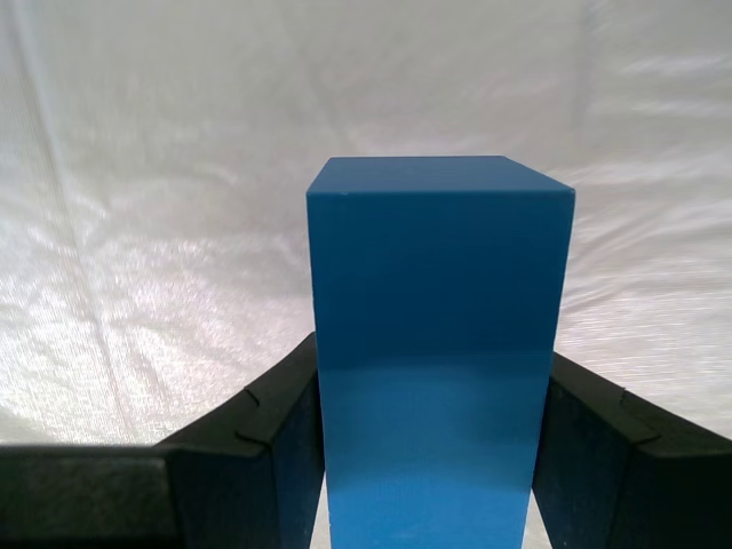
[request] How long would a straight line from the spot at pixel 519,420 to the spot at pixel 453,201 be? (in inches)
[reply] The spot at pixel 519,420 and the spot at pixel 453,201 sit about 1.6 inches from each other.
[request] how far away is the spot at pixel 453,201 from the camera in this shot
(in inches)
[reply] Along the camera's viewing axis, the spot at pixel 453,201 is 2.6 inches out.
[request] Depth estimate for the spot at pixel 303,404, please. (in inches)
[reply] From the lens, the spot at pixel 303,404 is about 2.8 inches away.
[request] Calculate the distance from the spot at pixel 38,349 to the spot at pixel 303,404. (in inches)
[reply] The Euclidean distance from the spot at pixel 38,349 to the spot at pixel 303,404 measures 5.8 inches.
